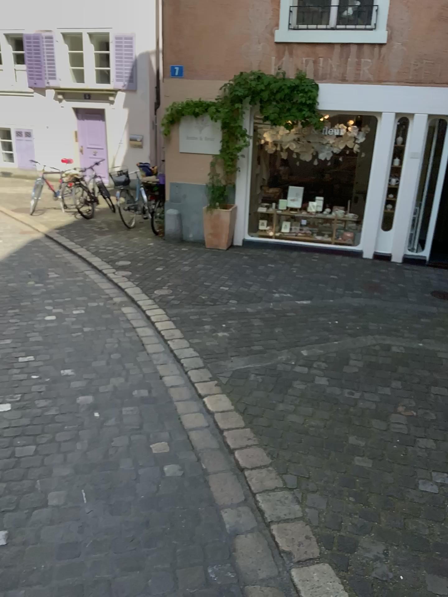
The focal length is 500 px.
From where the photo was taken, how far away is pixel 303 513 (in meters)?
2.03

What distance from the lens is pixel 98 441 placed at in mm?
2555

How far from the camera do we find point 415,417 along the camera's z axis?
2859mm

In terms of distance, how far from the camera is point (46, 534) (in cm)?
191

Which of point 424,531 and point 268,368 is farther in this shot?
point 268,368

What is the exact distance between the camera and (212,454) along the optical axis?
250 cm

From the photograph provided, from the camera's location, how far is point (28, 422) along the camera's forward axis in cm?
271

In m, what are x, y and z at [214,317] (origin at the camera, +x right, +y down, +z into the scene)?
(-0.09, 0.19, 4.53)

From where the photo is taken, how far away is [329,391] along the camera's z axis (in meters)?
3.13

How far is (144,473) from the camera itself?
7.57ft

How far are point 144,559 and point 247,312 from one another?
9.99 feet

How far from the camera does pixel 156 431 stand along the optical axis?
2.67 meters

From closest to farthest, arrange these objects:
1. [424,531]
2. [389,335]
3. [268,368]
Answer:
[424,531] → [268,368] → [389,335]

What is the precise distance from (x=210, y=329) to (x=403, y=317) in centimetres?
189

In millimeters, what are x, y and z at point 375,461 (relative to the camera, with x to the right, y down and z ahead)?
(732, 801, 2422)

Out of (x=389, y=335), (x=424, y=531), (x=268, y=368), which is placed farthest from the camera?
(x=389, y=335)

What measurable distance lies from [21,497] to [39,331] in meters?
2.20

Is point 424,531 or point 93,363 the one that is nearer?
point 424,531

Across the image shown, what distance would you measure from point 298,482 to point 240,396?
874 millimetres

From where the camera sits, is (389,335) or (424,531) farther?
(389,335)

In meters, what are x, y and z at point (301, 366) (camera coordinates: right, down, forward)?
(0.53, 0.48, 3.48)

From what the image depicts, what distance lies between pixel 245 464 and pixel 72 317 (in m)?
2.67

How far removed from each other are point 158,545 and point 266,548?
405 millimetres
